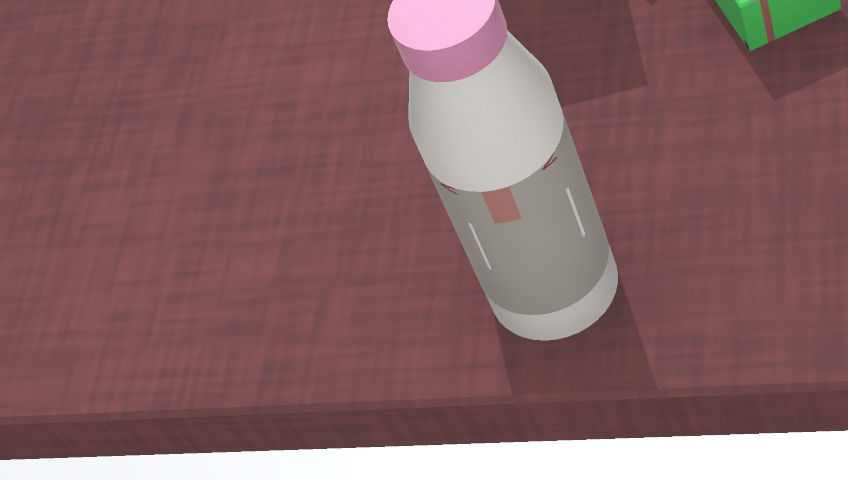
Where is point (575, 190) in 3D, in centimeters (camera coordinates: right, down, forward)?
(4.5, -1.5, 52.6)

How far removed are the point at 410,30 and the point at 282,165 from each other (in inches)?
7.01

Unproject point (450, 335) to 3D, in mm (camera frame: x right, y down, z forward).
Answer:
(9, 31, 579)

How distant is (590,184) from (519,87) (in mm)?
116

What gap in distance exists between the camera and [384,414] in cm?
57.5

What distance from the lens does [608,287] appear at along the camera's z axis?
0.56 m

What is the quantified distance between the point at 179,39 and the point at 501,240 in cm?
22.6

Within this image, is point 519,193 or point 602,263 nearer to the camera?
point 519,193

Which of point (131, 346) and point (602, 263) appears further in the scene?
point (131, 346)

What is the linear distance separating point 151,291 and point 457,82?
190 mm

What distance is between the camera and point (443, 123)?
0.49m

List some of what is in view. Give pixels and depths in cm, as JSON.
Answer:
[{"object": "bottle", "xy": [504, 166], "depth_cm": 49.8}]

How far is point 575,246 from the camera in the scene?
0.54 metres

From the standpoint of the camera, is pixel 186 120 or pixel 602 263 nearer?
pixel 602 263

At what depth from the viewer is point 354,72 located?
66.2 cm

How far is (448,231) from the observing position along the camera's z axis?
0.60 meters

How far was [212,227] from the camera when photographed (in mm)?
637

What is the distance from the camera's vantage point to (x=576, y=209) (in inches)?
20.84
